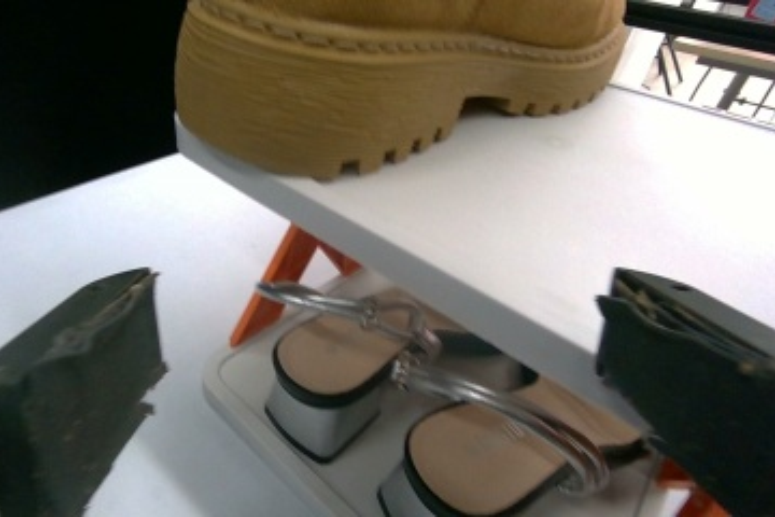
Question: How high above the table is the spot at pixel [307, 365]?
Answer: Its height is 0.059 m.

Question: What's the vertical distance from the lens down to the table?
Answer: The camera is at 0.244 m.

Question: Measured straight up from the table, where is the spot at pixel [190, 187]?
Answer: Its height is 0.000 m.

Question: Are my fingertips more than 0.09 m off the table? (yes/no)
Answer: yes

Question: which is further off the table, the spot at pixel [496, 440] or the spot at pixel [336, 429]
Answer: It's the spot at pixel [496, 440].

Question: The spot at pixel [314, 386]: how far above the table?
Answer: Its height is 0.059 m.

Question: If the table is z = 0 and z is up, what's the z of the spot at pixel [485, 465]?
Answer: It's 0.061 m up.

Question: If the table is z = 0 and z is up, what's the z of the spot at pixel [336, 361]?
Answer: It's 0.059 m up.

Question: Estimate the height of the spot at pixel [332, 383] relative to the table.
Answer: It's 0.059 m up.

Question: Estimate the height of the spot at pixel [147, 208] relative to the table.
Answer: It's 0.000 m up.

